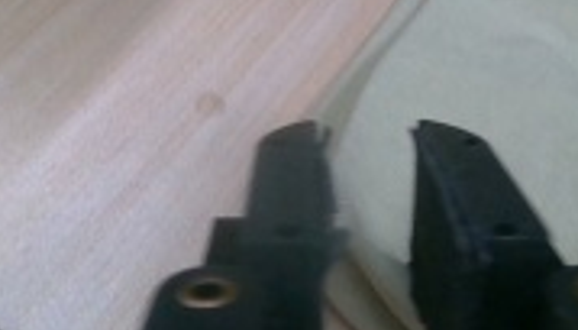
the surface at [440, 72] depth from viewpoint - 0.16 m
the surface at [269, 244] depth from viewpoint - 0.08 m
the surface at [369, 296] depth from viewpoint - 0.12 m
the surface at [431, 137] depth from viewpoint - 0.10 m
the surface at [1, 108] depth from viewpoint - 0.14 m
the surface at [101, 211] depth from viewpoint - 0.13 m
